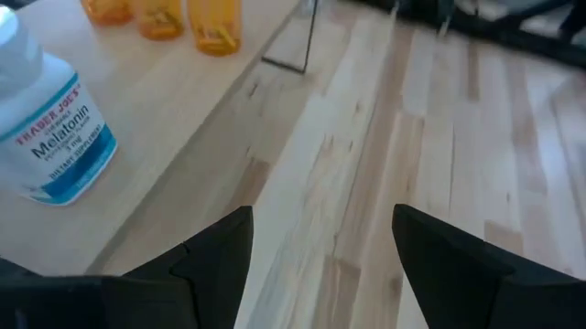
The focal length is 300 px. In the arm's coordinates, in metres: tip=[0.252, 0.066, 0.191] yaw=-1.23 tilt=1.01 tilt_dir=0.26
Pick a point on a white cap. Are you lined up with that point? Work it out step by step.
White cap: at (21, 51)
Spot straight below the gripper: (278, 323)
Error right in the picture ≈ -0.116 m
Error up in the picture ≈ 0.049 m
Picture right, in the arm's axes = (cos(yaw), sin(yaw)) = (cos(-1.23), sin(-1.23)) = (0.334, -0.942)
Picture up, in the arm's axes = (-sin(yaw), cos(yaw)) = (0.942, 0.334)
Move = error right × picture right + error up × picture up = -0.116 × (0.334, -0.942) + 0.049 × (0.942, 0.334) = (0.007, 0.126) m
Goal = tip + move = (0.252, 0.066) + (0.007, 0.126) = (0.259, 0.192) m
Length of the move = √(0.007² + 0.126²) = 0.126 m
Lined up (within 0.02 m)? 0.126 ≥ 0.02, so no
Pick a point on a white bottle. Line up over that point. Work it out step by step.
White bottle: at (58, 142)
Spot straight below the gripper: (278, 323)
Error right in the picture ≈ -0.118 m
Error up in the picture ≈ 0.040 m
Picture right, in the arm's axes = (cos(yaw), sin(yaw)) = (cos(-1.23), sin(-1.23)) = (0.334, -0.942)
Picture up, in the arm's axes = (-sin(yaw), cos(yaw)) = (0.942, 0.334)
Move = error right × picture right + error up × picture up = -0.118 × (0.334, -0.942) + 0.040 × (0.942, 0.334) = (-0.002, 0.125) m
Goal = tip + move = (0.252, 0.066) + (-0.002, 0.125) = (0.250, 0.191) m
Length of the move = √((-0.002)² + 0.125²) = 0.125 m
Already lined up (within 0.02 m)? 0.125 ≥ 0.02, so no
